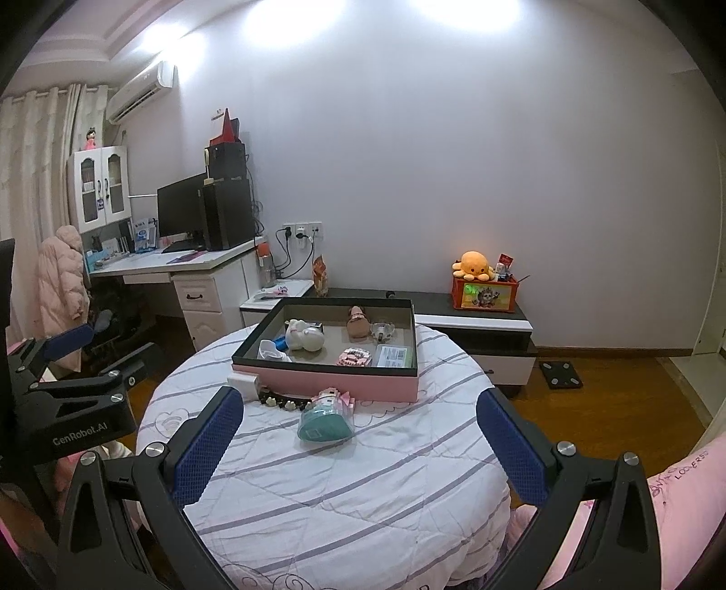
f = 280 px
How far away does the surface at (197, 154) sit from the point where this was shot? Roughly is fine. -> 1.4 m
The surface at (227, 228) — depth? Roughly is fine. -> 1.3 m
Tell me how far into the scene the surface at (464, 344) sits, measured from the camera. Roughly is fine. -> 1.2 m
How far off is the surface at (119, 315) from whoever took this picture? Roughly is fine. -> 1.4 m
Estimate the camera's range to the surface at (159, 215). Roughly is fine. -> 1.5 m
Quick one: the surface at (231, 490) or the surface at (143, 267), which is farther out from the camera? -> the surface at (143, 267)
